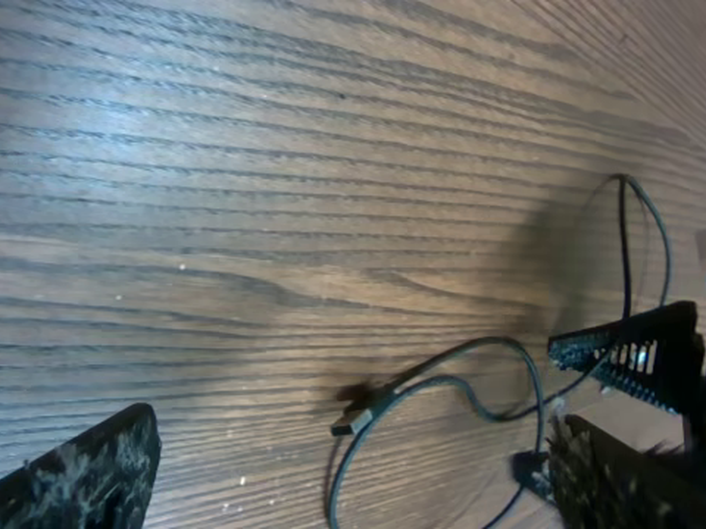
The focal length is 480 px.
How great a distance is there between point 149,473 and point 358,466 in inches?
5.45

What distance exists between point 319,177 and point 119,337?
8.0cm

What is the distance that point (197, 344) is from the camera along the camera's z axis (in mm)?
154

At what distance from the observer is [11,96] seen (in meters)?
0.11

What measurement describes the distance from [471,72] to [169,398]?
168mm

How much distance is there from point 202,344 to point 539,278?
190 millimetres

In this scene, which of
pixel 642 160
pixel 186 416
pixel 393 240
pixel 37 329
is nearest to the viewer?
pixel 37 329

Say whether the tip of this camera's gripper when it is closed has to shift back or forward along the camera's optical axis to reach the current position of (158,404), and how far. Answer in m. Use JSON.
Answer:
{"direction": "forward", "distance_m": 0.056}

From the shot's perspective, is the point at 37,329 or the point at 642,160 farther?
the point at 642,160

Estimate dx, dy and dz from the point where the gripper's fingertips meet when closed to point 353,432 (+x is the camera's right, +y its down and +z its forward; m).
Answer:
(0.000, 0.036, 0.103)

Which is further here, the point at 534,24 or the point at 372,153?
the point at 534,24

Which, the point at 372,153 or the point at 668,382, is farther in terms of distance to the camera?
the point at 668,382

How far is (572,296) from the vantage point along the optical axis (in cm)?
29.4

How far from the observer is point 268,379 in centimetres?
17.4

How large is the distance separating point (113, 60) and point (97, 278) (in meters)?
0.06

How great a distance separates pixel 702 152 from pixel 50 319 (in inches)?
17.09

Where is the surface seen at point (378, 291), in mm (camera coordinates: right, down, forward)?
(11, 11, 195)

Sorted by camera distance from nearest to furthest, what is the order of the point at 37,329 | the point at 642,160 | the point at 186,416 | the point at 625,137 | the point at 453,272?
the point at 37,329 → the point at 186,416 → the point at 453,272 → the point at 625,137 → the point at 642,160

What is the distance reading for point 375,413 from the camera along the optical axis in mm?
206

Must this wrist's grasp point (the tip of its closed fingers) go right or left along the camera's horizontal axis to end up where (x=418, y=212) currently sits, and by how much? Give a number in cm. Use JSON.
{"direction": "right", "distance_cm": 2.6}

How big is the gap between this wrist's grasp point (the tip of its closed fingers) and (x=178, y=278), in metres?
0.08

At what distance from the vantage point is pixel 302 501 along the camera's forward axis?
0.20 metres

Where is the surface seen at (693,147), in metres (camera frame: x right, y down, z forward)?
(0.256, -0.088, 0.350)

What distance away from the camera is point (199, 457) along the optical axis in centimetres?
16.5

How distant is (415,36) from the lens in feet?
0.57

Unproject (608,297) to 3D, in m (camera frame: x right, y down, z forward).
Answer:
(0.176, 0.023, 0.325)

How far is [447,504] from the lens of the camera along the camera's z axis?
0.880 ft
